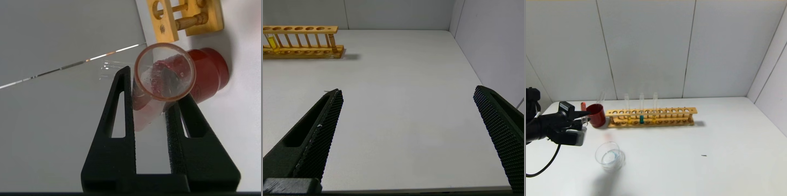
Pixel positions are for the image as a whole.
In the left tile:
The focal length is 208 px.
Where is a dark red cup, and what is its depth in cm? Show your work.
Pixel: (210, 71)
Edges: (207, 47), (210, 97)
Size in the image = sqrt((210 - 207)**2 + (97 - 47)**2) = 50 px
Physical size ~ 7.3 cm
Depth = focal length * physical size / size in the image = 208 * 7.3 / 50 = 30.4 cm
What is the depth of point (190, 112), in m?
0.095
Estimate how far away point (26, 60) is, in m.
0.383
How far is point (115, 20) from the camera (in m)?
0.445
